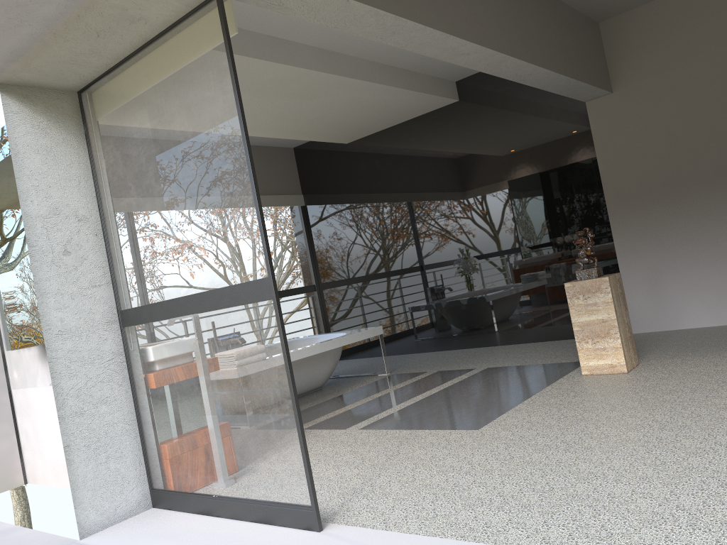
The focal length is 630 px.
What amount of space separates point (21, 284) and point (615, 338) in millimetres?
3949

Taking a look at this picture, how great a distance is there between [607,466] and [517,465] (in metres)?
0.41

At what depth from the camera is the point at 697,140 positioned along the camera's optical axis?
221 inches

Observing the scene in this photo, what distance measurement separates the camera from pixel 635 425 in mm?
3232

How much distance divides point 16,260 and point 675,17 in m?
5.66

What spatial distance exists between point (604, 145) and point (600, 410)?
333 cm

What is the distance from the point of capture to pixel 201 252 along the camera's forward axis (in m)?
4.66

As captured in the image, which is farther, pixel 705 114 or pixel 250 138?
pixel 250 138

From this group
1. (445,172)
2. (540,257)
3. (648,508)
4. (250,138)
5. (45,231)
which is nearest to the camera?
(648,508)

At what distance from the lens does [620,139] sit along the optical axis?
6.02 metres

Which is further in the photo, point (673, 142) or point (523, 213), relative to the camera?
point (523, 213)

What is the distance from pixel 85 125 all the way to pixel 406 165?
4.62 metres

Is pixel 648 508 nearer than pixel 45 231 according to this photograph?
Yes

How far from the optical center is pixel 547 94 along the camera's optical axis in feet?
21.1

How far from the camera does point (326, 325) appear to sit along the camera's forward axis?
28.4 ft

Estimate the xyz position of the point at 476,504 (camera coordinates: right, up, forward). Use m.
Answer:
(0.47, -0.98, 2.59)

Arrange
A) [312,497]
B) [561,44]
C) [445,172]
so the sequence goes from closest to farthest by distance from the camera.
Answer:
[312,497]
[561,44]
[445,172]

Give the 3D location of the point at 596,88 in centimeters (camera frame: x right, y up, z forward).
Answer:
(210, 161, 570)

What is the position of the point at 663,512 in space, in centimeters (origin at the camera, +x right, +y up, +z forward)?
(104, -86, 219)

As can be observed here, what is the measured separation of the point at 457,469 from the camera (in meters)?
3.08

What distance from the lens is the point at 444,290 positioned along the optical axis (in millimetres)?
7417

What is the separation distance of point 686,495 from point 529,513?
1.85ft

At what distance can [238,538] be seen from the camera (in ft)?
8.93
